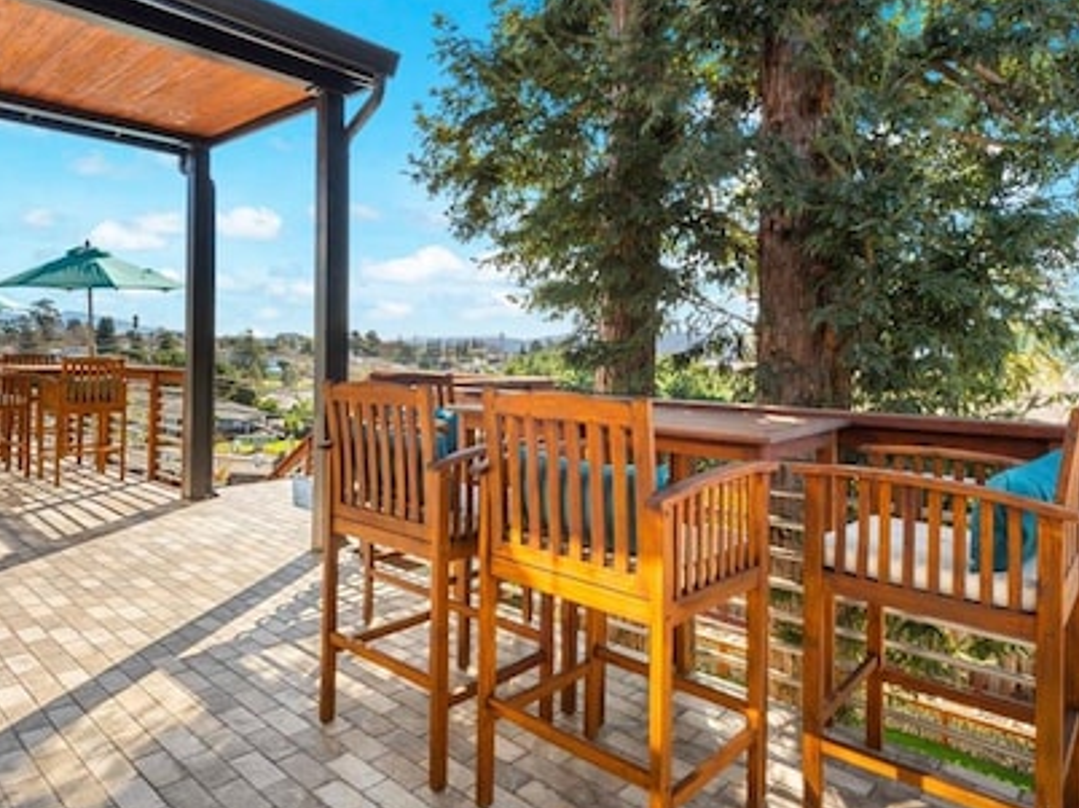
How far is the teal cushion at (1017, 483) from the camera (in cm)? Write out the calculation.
Edge pixels: (1061, 449), (970, 571)
Actual span: about 36.2 cm
Span in the image = sqrt((1061 - 970)^2 + (571 - 449)^2) = 152 px
Focal length: about 750 px
Distance from the camera = focal length * actual span / span in the image = 750 * 36.2 / 152 = 178.6 cm
